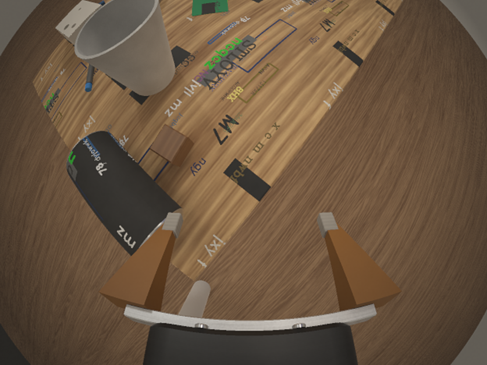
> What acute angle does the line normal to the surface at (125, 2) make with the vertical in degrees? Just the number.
83
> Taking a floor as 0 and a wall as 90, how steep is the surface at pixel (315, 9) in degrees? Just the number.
0
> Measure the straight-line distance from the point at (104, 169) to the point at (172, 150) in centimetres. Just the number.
6
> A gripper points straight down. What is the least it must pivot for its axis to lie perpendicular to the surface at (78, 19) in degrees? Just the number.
0
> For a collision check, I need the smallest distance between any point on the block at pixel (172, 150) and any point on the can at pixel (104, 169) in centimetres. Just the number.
2
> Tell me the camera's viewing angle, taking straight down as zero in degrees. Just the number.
2
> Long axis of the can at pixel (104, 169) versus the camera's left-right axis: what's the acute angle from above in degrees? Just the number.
41
